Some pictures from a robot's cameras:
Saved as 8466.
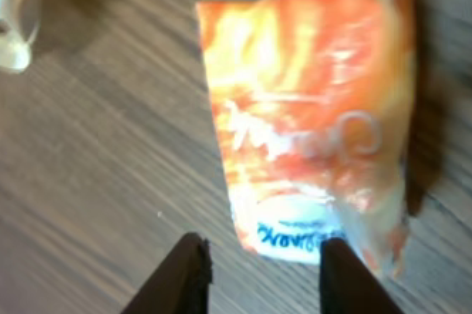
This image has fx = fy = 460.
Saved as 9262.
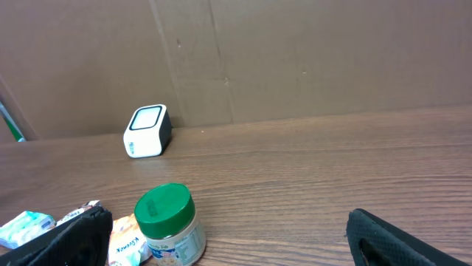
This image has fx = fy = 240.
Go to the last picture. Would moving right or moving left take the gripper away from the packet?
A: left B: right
B
